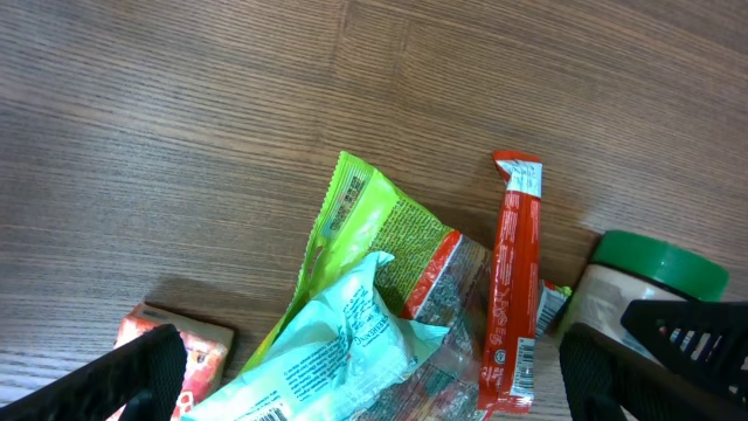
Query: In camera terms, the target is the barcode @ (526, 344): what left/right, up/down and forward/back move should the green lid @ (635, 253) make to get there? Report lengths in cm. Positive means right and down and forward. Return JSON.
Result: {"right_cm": -6.5, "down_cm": 5.0, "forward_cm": -0.5}
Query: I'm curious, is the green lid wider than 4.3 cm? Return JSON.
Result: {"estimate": false}
